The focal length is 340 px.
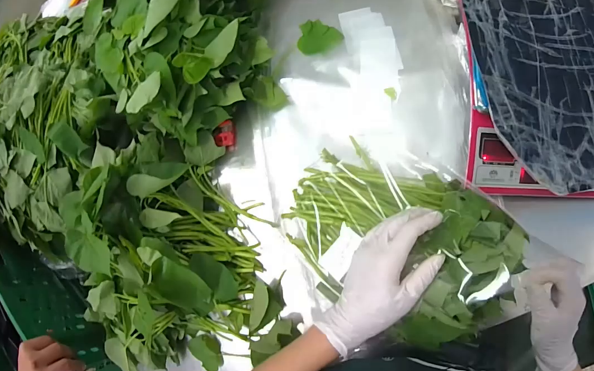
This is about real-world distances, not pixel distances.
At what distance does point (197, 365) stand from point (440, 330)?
1.215ft

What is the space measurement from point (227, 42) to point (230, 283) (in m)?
0.31

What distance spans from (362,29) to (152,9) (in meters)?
0.32

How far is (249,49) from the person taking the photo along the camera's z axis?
488mm

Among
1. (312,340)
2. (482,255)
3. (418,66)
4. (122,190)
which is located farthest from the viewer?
(418,66)

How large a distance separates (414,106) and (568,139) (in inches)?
8.33

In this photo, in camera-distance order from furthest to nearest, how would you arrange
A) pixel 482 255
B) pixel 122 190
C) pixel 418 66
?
pixel 418 66, pixel 122 190, pixel 482 255

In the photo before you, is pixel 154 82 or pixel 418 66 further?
pixel 418 66

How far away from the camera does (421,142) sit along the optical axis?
0.43 metres

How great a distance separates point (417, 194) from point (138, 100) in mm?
353

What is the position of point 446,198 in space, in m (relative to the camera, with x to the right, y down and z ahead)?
(0.164, 0.016, 0.353)

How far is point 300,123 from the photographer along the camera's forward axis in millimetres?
483

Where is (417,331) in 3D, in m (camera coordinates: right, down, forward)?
(0.115, 0.151, 0.313)

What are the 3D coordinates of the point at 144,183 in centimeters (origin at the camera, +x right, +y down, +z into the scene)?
(-19.5, 0.0, 40.5)

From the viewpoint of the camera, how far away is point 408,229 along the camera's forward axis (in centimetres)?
31.3

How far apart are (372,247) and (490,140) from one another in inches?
7.99

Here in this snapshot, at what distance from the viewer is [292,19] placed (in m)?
0.54

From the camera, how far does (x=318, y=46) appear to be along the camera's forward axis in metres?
0.51

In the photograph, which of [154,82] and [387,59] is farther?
[387,59]

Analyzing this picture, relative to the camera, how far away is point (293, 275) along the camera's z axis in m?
0.47

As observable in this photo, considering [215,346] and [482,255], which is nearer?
[482,255]

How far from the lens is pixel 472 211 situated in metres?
0.32

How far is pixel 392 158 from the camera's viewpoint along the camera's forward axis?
0.43 metres
